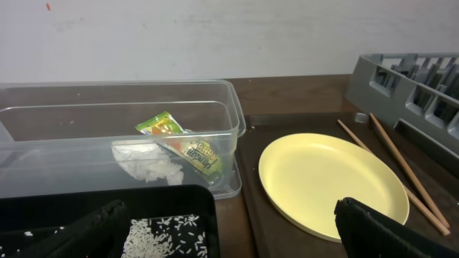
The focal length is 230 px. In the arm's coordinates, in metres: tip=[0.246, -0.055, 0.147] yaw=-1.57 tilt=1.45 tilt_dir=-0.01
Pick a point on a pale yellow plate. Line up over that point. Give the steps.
Pale yellow plate: at (318, 169)
Where the gripper would land: below the image
Gap right in the image ≈ 0.137 m
Gap up in the image ≈ 0.190 m
Image right, in the arm's axes = (cos(yaw), sin(yaw)) = (cos(-1.57), sin(-1.57)) = (0.001, -1.000)
Image up, in the arm's axes = (-sin(yaw), cos(yaw)) = (1.000, 0.001)
Move = gap right * image right + gap up * image up = 0.137 * (0.001, -1.000) + 0.190 * (1.000, 0.001) = (0.190, -0.137) m
New position = tip + move = (0.246, -0.055) + (0.190, -0.137) = (0.436, -0.192) m
Length of the move = sqrt(0.190^2 + (-0.137)^2) = 0.234 m
Lined up before moving (within 0.02 m)? 0.234 >= 0.02, so no
